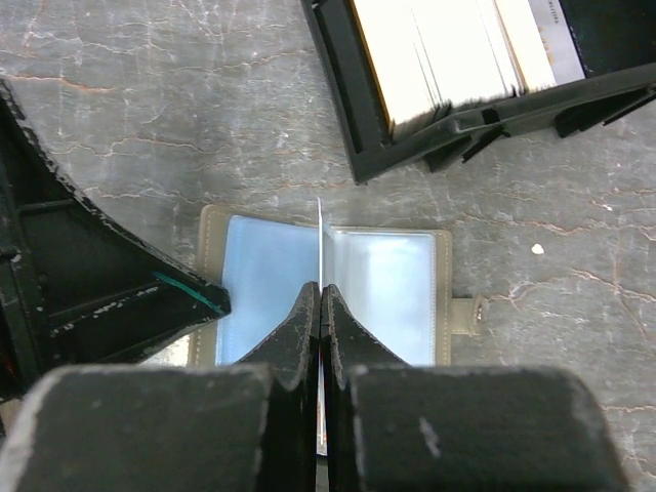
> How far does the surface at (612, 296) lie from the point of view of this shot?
The estimated depth of the surface at (612, 296) from the camera is 25.2 cm.
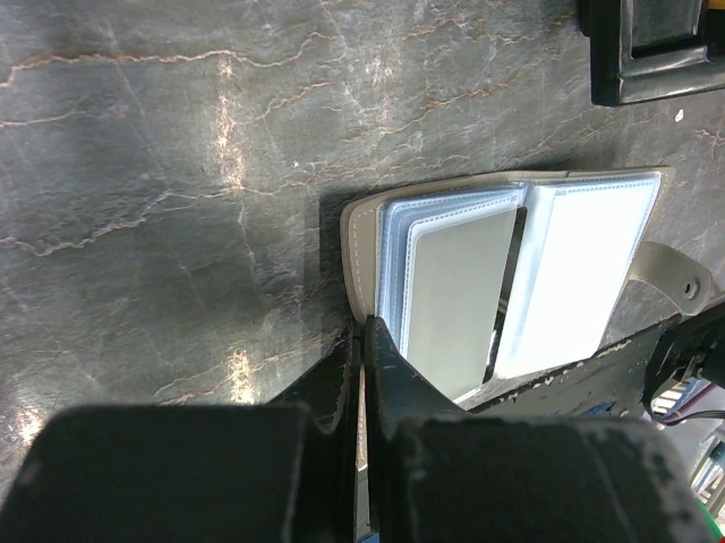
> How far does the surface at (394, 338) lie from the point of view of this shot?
The estimated depth of the surface at (394, 338) from the camera is 15.5 cm.
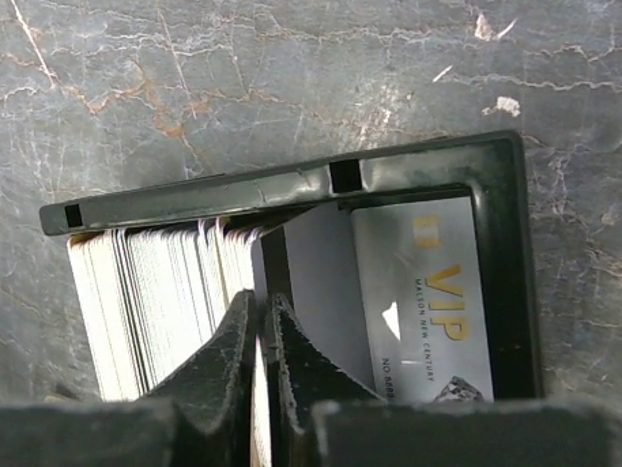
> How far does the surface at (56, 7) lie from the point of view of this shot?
The estimated depth of the surface at (56, 7) from the camera is 24.7 cm.
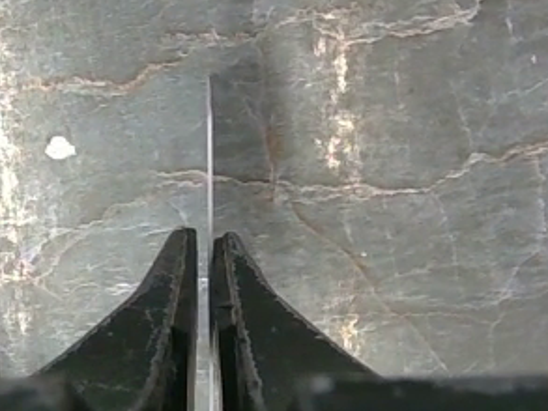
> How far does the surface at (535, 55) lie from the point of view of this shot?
The estimated depth of the surface at (535, 55) from the camera is 18.2 cm.
